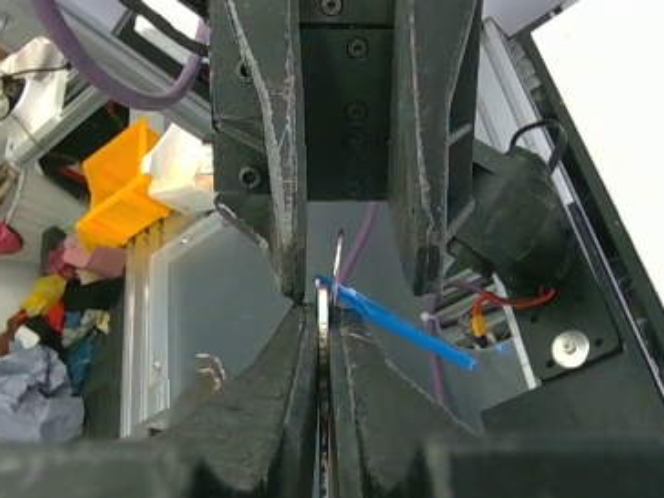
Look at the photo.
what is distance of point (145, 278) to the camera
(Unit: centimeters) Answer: 97.3 cm
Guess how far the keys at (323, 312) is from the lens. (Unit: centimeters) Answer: 13.3 cm
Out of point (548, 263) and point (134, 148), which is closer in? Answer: point (548, 263)
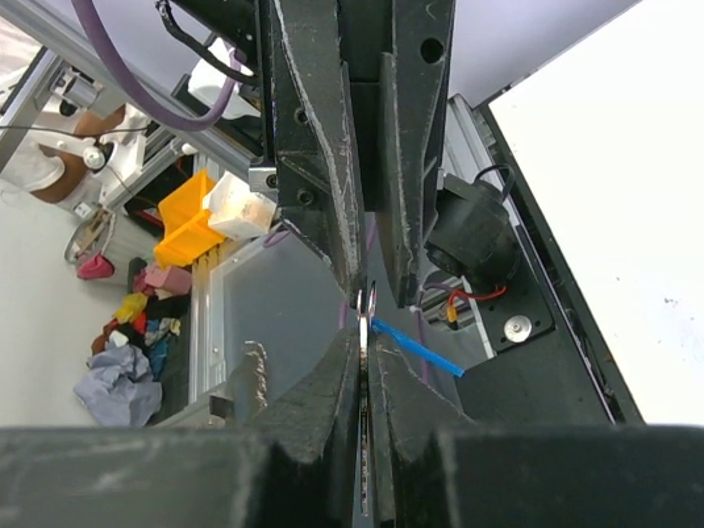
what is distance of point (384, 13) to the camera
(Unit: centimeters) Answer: 17.3 cm
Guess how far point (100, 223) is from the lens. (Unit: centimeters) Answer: 260.5 cm
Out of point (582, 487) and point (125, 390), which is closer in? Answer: point (582, 487)
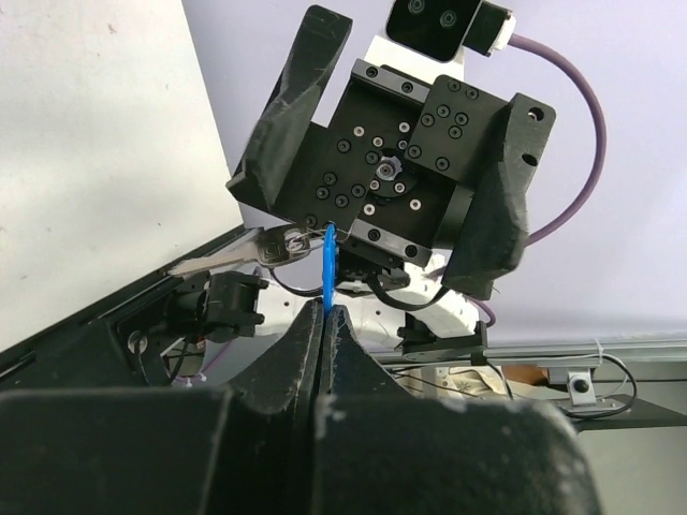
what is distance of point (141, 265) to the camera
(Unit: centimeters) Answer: 55.6 cm
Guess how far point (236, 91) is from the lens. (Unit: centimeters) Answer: 78.2 cm
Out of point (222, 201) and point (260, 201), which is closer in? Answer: point (260, 201)
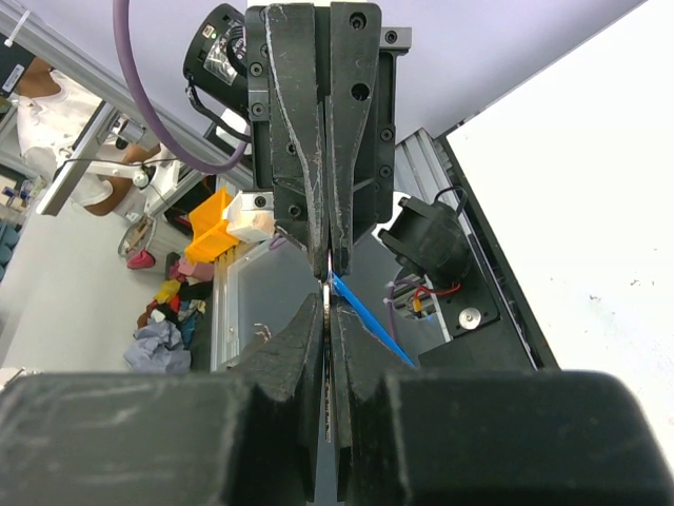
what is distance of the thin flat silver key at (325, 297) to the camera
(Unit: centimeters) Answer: 13.2 cm
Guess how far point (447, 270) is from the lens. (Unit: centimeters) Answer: 52.1 cm
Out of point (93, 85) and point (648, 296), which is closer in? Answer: point (648, 296)
